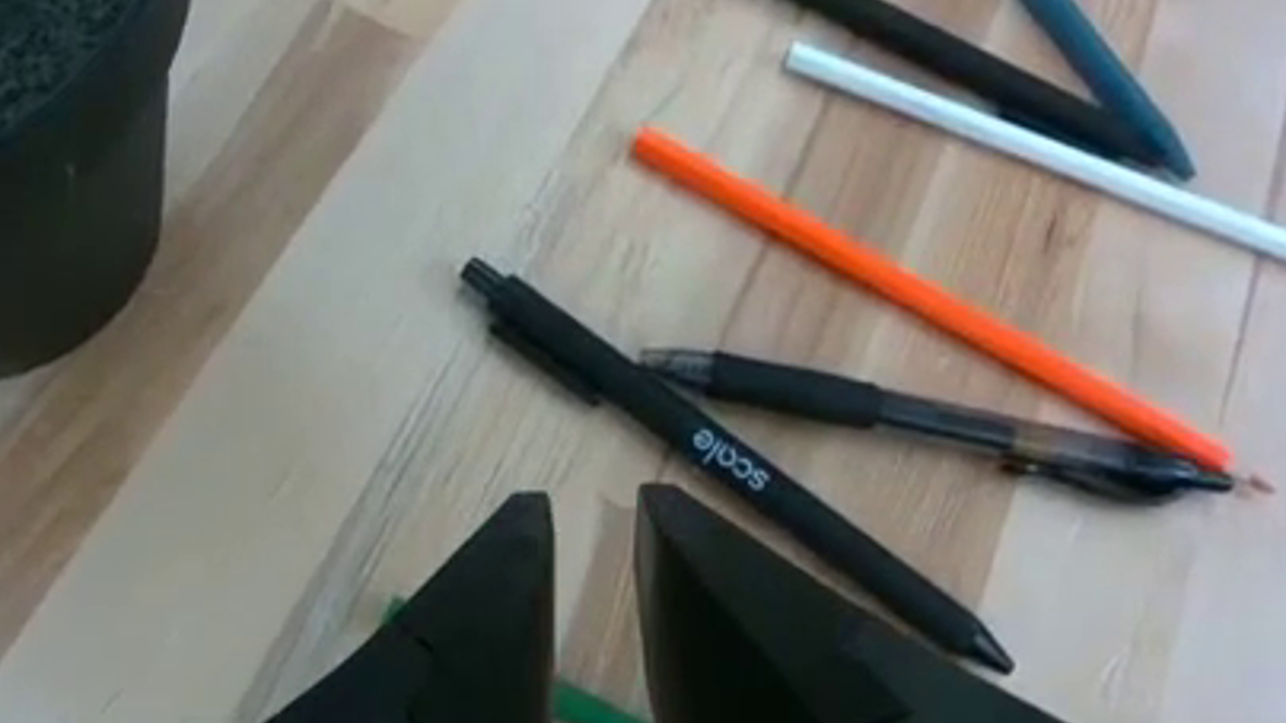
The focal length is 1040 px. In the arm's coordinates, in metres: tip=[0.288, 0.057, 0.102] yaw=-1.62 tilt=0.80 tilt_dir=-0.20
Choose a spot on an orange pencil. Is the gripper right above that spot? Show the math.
Orange pencil: at (685, 167)
Spot straight below the gripper: (463, 680)
Error right in the image ≈ 0.052 m
Error up in the image ≈ 0.122 m
Image right, in the arm's axes = (cos(yaw), sin(yaw)) = (cos(-1.62), sin(-1.62)) = (-0.049, -0.999)
Image up, in the arm's axes = (-sin(yaw), cos(yaw)) = (0.999, -0.049)
Move = error right × image right + error up × image up = 0.052 × (-0.049, -0.999) + 0.122 × (0.999, -0.049) = (0.119, -0.058) m
New position = tip + move = (0.288, 0.057) + (0.119, -0.058) = (0.407, -0.001) m
Length of the move = √(0.119² + (-0.058)²) = 0.132 m
Lined up (within 0.02 m)? 0.132 ≥ 0.02, so no
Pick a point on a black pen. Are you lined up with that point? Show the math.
Black pen: at (536, 329)
Spot straight below the gripper: (463, 680)
Error right in the image ≈ 0.013 m
Error up in the image ≈ 0.075 m
Image right, in the arm's axes = (cos(yaw), sin(yaw)) = (cos(-1.62), sin(-1.62)) = (-0.049, -0.999)
Image up, in the arm's axes = (-sin(yaw), cos(yaw)) = (0.999, -0.049)
Move = error right × image right + error up × image up = 0.013 × (-0.049, -0.999) + 0.075 × (0.999, -0.049) = (0.074, -0.017) m
New position = tip + move = (0.288, 0.057) + (0.074, -0.017) = (0.362, 0.040) m
Length of the move = √(0.074² + (-0.017)²) = 0.076 m
Lined up (within 0.02 m)? 0.076 ≥ 0.02, so no
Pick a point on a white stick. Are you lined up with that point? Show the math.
White stick: at (813, 62)
Spot straight below the gripper: (463, 680)
Error right in the image ≈ 0.089 m
Error up in the image ≈ 0.159 m
Image right, in the arm's axes = (cos(yaw), sin(yaw)) = (cos(-1.62), sin(-1.62)) = (-0.049, -0.999)
Image up, in the arm's axes = (-sin(yaw), cos(yaw)) = (0.999, -0.049)
Move = error right × image right + error up × image up = 0.089 × (-0.049, -0.999) + 0.159 × (0.999, -0.049) = (0.154, -0.097) m
New position = tip + move = (0.288, 0.057) + (0.154, -0.097) = (0.442, -0.040) m
Length of the move = √(0.154² + (-0.097)²) = 0.182 m
Lined up (within 0.02 m)? 0.182 ≥ 0.02, so no
